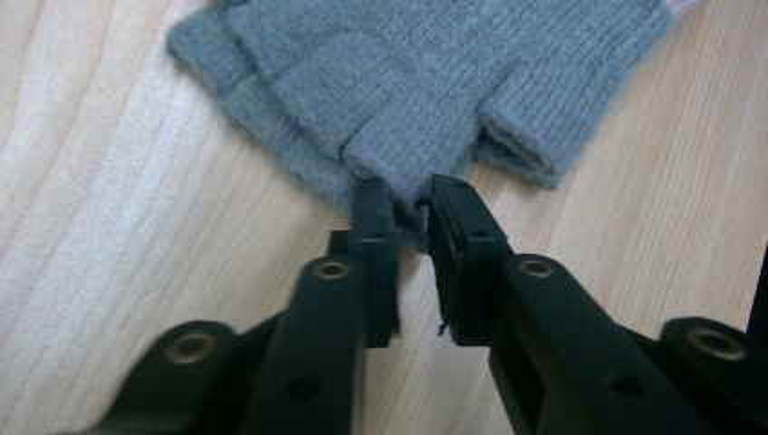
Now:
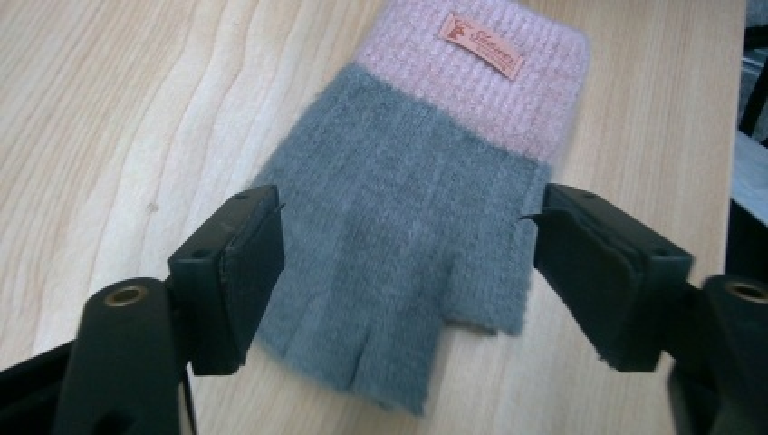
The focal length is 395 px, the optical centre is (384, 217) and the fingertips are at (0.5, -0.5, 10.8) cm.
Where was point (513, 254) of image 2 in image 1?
[587, 92]
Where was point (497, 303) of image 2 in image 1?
[549, 130]
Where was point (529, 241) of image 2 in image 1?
[610, 89]
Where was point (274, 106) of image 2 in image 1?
out of view
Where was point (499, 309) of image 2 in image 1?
[548, 136]
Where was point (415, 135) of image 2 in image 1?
out of view
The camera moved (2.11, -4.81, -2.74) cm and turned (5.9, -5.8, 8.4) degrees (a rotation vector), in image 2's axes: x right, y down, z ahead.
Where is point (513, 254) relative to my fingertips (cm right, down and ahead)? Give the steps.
Match in image 1: (587, 92)
Lens distortion: small
Corrected for the turn = (587, 92) rotated by (-5.9, 5.8, -8.4) degrees = (614, 98)
Parallax in y = 98 − 254 = -156 px
Pixels from centre = 98 − 217 = -119 px
Depth = (focal length × move down − pixels from centre × move ahead) / parallax = (395 × (-4.81) − (-119) × (-2.74)) / (-156) = (-1899.95 − 326.06) / (-156) = -2226.01 / (-156) = 14.3 cm
Right of the camera = (x − centre x) × depth / focal length = (513 − 384) × 14.3 / 395 = 4.7 cm
Down from the camera = (y − centre y) × depth / focal length = (254 − 217) × 14.3 / 395 = 1.3 cm
Offset = (right, down, depth) − fingertips = (4.7, 1.3, 14.3) − (0.5, -0.5, 10.8) = (4.2, 1.8, 3.5) cm
Would the fingertips close on that exact spot? no
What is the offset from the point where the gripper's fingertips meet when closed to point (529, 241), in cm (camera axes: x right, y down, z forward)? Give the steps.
Match in image 1: (610, 89)
Lens distortion: small
Corrected for the turn = (610, 89) rotated by (-5.9, 5.8, -8.4) degrees = (638, 91)
Parallax in y = 91 − 241 = -150 px
Pixels from centre = 91 − 217 = -126 px
Depth = (focal length × move down − pixels from centre × move ahead) / parallax = (395 × (-4.81) − (-126) × (-2.74)) / (-150) = (-1899.95 − 345.24) / (-150) = -2245.19 / (-150) = 15.0 cm
Right of the camera = (x − centre x) × depth / focal length = (529 − 384) × 15.0 / 395 = 5.5 cm
Down from the camera = (y − centre y) × depth / focal length = (241 − 217) × 15.0 / 395 = 0.9 cm
Offset = (right, down, depth) − fingertips = (5.5, 0.9, 15.0) − (0.5, -0.5, 10.8) = (5.0, 1.4, 4.2) cm
Would the fingertips close on that exact spot? no
